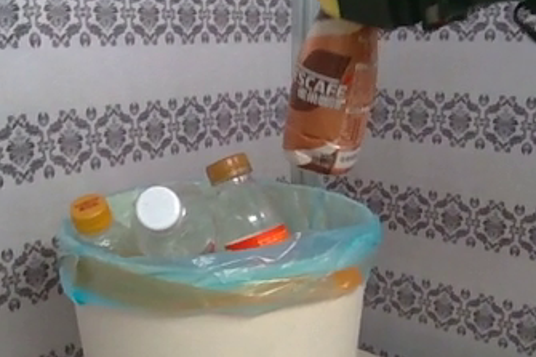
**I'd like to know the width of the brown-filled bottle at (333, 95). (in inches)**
2.1

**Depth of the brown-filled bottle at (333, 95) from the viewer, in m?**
0.411

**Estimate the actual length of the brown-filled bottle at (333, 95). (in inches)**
3.9

